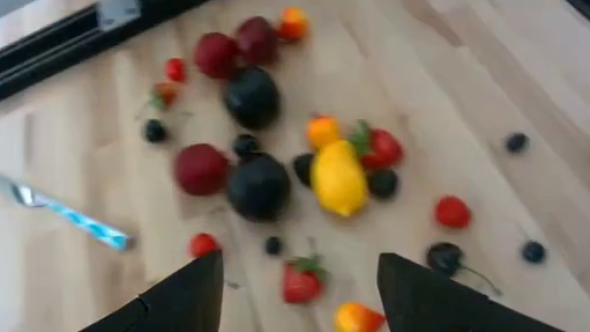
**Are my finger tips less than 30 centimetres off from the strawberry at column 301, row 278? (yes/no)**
Yes

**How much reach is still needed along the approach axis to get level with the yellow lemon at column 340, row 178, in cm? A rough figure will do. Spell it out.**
Eighteen centimetres

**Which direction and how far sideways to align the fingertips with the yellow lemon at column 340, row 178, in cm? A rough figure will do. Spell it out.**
Right five centimetres

